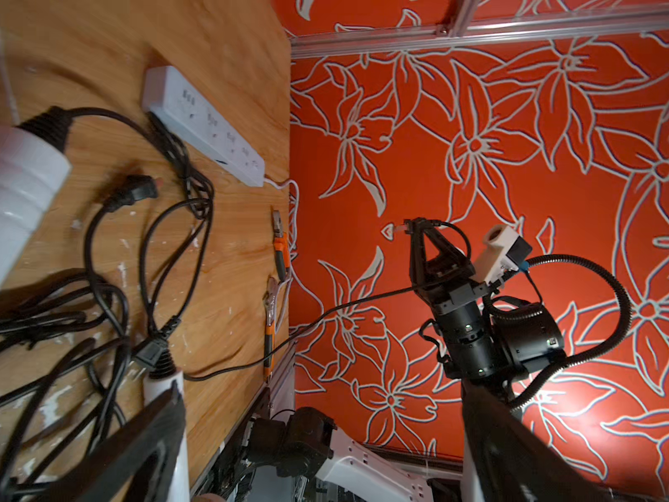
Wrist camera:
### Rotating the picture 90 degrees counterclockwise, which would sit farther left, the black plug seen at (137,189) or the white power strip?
the white power strip

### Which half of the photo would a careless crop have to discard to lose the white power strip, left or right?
left

